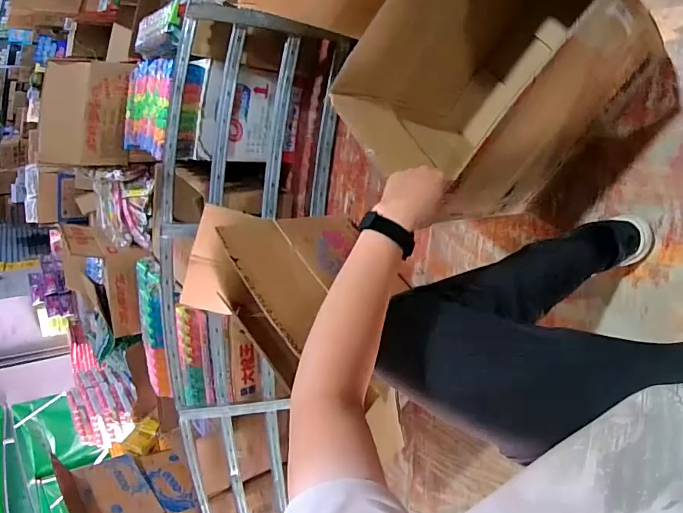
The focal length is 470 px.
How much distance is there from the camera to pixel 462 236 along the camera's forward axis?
1073 mm

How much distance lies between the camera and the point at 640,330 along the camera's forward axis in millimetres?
782

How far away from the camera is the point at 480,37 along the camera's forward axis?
0.879 m

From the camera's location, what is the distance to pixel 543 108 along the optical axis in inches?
22.77

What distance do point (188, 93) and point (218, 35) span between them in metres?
0.184

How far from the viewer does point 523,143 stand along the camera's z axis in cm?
62.8

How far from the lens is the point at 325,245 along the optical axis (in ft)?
3.691

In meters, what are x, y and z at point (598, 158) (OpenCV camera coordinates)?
(0.491, -0.193, 0.797)

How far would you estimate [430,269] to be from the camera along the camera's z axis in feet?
3.854

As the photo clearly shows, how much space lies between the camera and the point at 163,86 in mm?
1274

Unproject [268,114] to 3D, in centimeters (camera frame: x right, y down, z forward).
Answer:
(-24.5, -41.8, 140.1)

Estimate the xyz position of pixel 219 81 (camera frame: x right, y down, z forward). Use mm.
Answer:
(-377, -466, 1242)

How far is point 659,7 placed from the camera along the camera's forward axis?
2.147 feet
